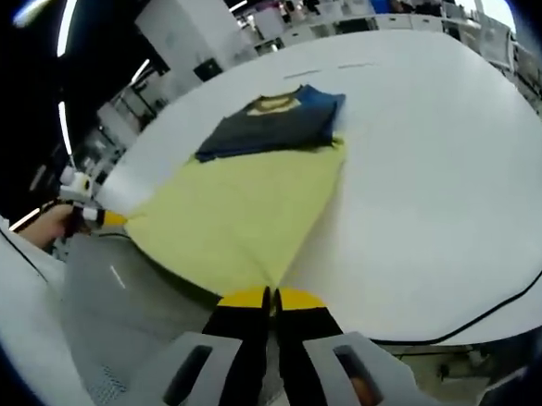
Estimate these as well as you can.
<question>Camera distance of the table near 424,164?</question>
<answer>17.5 cm</answer>
<question>Tell me how far into the scene the spot at 434,268 sits, measured from the camera.</question>
<answer>12.0 cm</answer>
<question>Say which is more distant from the camera: the spot at 240,214 or the spot at 120,130.</question>
<answer>The spot at 120,130</answer>
